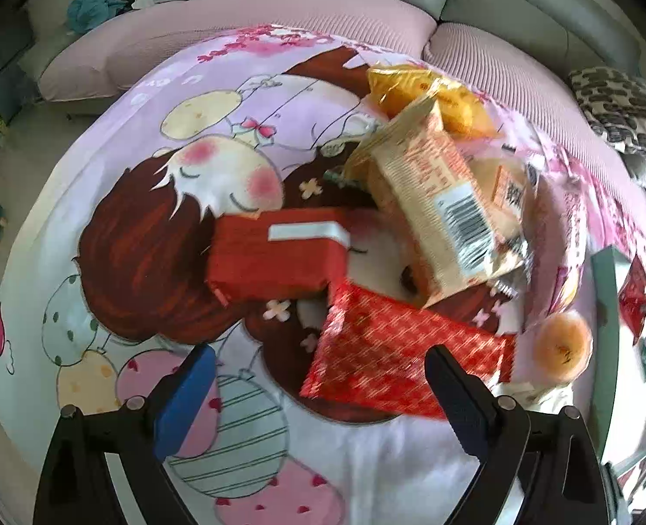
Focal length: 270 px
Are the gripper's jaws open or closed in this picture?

The gripper is open, with its two jaws spread wide apart.

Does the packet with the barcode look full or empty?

It looks full, as it is puffed out.

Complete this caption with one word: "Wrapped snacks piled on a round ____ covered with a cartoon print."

Table

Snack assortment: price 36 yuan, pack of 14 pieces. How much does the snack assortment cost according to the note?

36 yuan

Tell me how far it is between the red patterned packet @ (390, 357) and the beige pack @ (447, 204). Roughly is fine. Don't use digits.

seven centimetres

